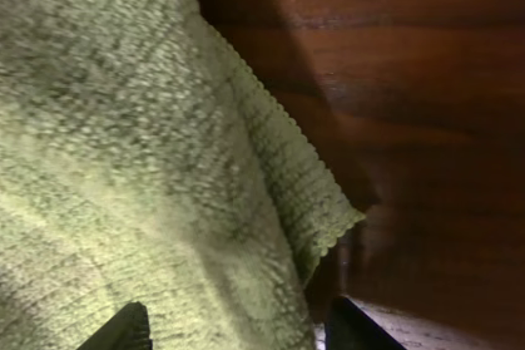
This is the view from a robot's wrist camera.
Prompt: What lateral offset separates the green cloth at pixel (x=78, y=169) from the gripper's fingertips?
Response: 0.031 m to the left

